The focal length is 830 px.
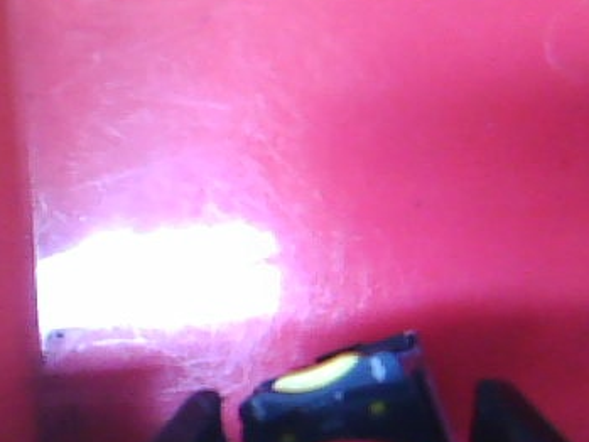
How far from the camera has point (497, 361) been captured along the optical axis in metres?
0.164

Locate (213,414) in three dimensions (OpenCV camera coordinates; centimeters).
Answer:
(-1.0, 2.4, 10.5)

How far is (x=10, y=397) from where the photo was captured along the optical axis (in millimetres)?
163

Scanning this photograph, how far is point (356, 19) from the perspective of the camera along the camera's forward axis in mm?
167

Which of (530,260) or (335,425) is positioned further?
(530,260)

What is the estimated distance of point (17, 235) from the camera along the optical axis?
0.170 metres

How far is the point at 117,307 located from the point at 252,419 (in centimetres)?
6.0

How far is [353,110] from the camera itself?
167mm

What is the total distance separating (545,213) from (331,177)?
4.4 centimetres

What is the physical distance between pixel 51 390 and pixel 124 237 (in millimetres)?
34

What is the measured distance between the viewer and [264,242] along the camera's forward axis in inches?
6.59

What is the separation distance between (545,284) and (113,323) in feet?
0.285

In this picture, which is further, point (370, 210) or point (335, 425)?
point (370, 210)

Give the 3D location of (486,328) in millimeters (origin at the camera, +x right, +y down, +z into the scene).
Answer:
(39, 21, 164)

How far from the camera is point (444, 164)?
165 mm

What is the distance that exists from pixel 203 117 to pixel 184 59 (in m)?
0.012

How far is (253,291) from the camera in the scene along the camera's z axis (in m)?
0.168

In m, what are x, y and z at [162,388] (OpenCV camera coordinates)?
(-0.026, 0.034, 0.169)

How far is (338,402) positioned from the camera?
11.7 cm

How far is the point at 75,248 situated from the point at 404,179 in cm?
6.8
